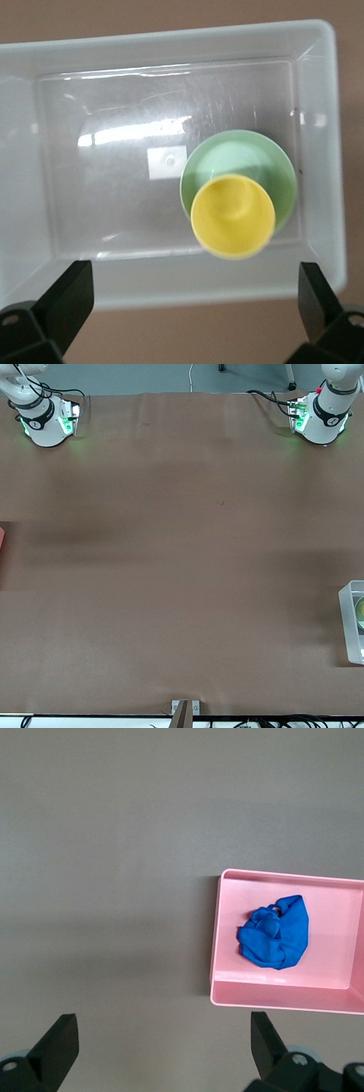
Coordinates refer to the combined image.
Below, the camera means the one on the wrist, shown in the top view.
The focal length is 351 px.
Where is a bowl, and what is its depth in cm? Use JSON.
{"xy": [251, 155], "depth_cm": 37.6}
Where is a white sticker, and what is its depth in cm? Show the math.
Position in the image: (166, 163)
Endpoints: (166, 147), (168, 178)
Span in pixels = √((168 − 166)² + (178 − 147)²) = 31 px
True span ≈ 3.5 cm
Depth = focal length × true span / span in pixels = 351 × 3.5 / 31 = 39.6 cm
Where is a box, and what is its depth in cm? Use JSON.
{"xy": [3, 155], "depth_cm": 34.2}
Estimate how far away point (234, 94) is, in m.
0.398
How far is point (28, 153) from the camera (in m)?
0.381
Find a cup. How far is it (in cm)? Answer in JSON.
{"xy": [232, 217], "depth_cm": 35.5}
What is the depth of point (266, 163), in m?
0.374
